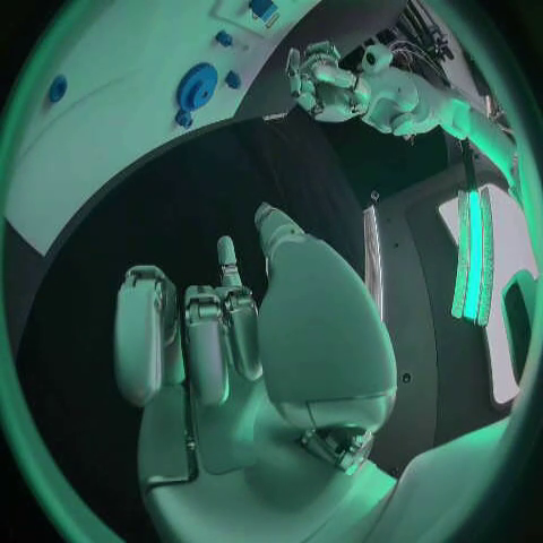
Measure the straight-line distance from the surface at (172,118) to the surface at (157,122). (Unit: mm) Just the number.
25
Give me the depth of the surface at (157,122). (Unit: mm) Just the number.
131
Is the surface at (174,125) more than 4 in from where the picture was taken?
yes
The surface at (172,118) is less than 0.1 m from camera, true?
no
